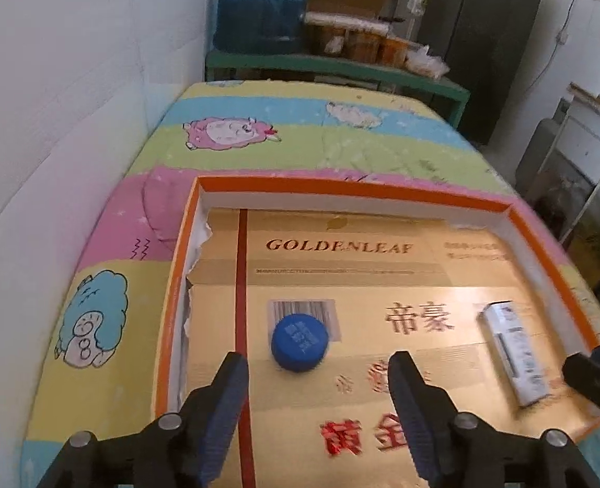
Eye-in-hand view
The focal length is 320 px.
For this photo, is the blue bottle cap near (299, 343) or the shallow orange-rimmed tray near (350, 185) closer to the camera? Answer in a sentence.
Checking the blue bottle cap near (299, 343) against the shallow orange-rimmed tray near (350, 185), the one with less depth is the blue bottle cap.

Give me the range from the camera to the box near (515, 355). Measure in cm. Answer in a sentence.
Relative to the camera, the box near (515, 355) sits at a depth of 16.9 centimetres.

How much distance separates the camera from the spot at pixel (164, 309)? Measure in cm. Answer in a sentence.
The range from the camera to the spot at pixel (164, 309) is 14.7 centimetres.

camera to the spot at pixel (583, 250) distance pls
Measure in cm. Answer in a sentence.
From the lens, the spot at pixel (583, 250) is about 91.9 centimetres away.

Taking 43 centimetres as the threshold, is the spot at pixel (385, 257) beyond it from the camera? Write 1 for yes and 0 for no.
0

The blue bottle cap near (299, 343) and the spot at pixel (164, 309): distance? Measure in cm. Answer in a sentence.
Between the blue bottle cap near (299, 343) and the spot at pixel (164, 309), the distance is 7.1 centimetres.

